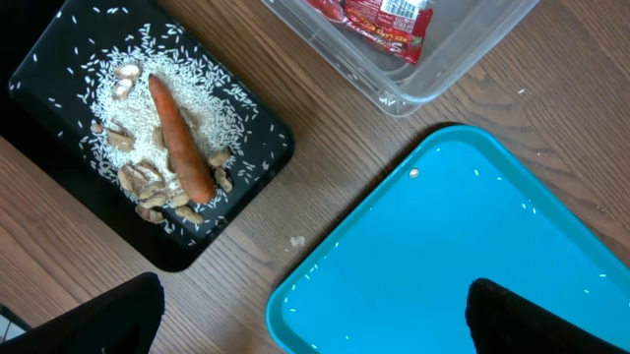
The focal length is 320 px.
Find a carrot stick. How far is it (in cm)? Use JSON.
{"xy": [191, 168], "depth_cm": 29.9}
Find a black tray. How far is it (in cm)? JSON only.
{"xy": [42, 80], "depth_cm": 31.6}
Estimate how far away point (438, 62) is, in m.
0.296
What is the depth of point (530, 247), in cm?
32.4
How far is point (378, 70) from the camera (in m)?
0.297
